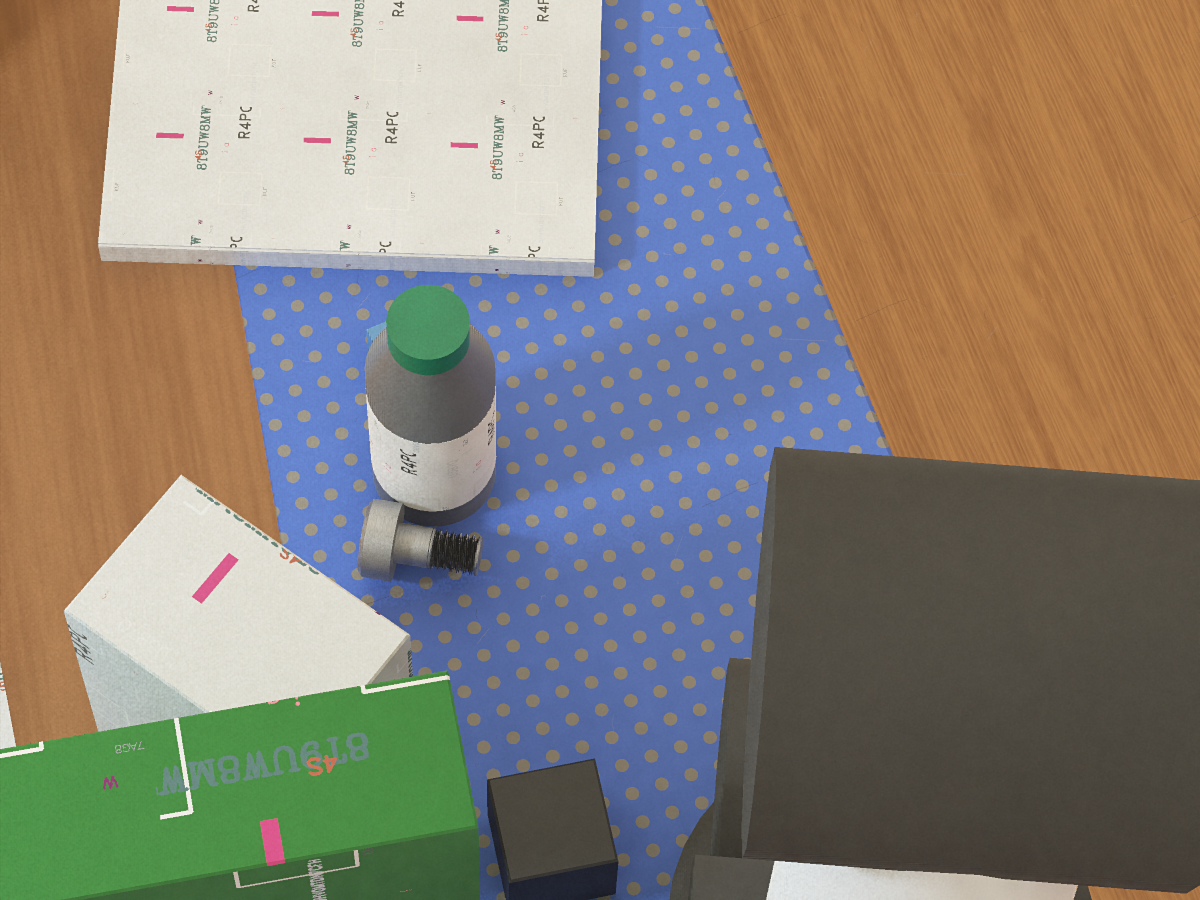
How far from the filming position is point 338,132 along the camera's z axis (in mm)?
1505

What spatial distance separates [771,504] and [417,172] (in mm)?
543

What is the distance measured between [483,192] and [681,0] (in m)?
0.128

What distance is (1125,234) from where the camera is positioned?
219.1 cm

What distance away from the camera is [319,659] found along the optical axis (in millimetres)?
1252

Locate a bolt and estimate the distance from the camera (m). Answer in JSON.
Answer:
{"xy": [410, 544], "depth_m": 1.421}

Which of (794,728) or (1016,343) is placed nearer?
(794,728)

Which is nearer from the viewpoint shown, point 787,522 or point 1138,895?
point 787,522

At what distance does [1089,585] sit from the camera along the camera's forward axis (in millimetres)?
946

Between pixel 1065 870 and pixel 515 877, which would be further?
pixel 515 877

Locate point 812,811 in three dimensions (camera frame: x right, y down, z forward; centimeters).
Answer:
(5.4, 9.2, 95.4)

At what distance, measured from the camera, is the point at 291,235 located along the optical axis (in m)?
1.485

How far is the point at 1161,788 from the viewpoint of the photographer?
94.4 cm

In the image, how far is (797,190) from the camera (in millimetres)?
2198

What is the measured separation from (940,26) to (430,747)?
122.5 cm

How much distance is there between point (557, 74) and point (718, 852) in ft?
1.375

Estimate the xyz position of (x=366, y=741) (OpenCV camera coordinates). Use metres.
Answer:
(-0.069, 0.086, 1.098)

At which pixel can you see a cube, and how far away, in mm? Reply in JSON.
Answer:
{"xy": [552, 833], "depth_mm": 1356}

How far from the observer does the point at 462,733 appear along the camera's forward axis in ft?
4.639
